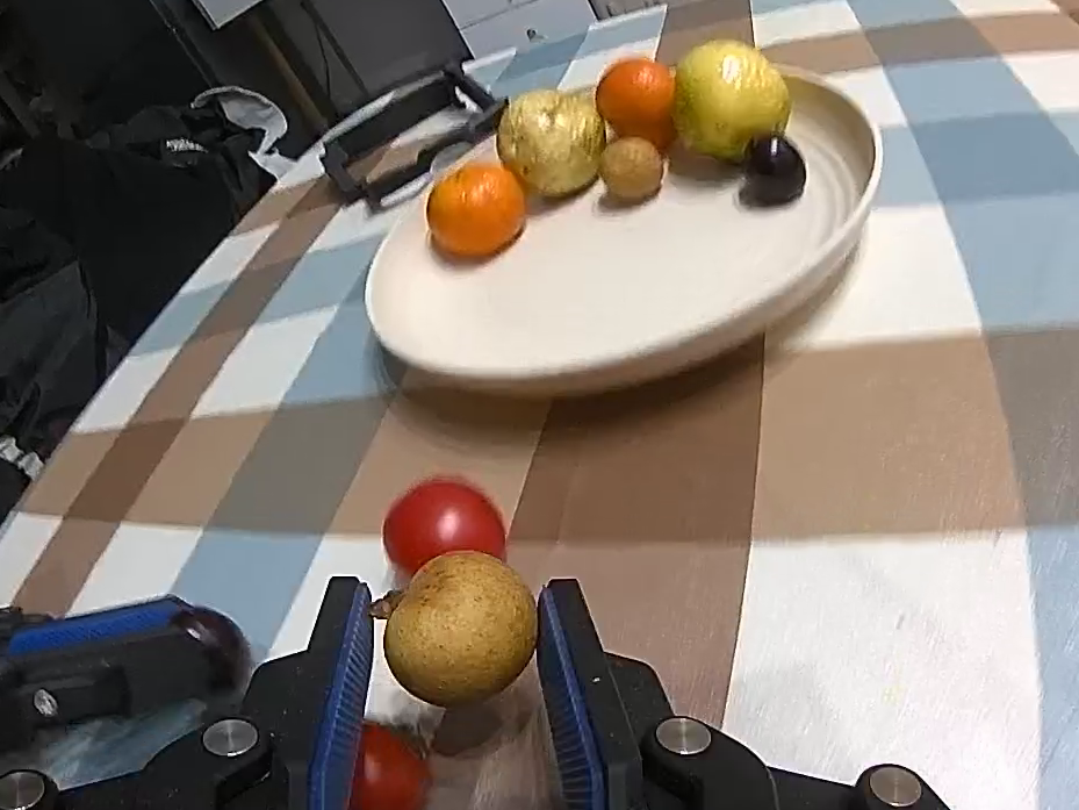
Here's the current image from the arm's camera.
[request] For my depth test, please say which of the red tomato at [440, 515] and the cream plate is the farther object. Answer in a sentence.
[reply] Given the red tomato at [440, 515] and the cream plate, the farther one from the lens is the cream plate.
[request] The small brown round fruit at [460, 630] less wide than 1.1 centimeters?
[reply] nope
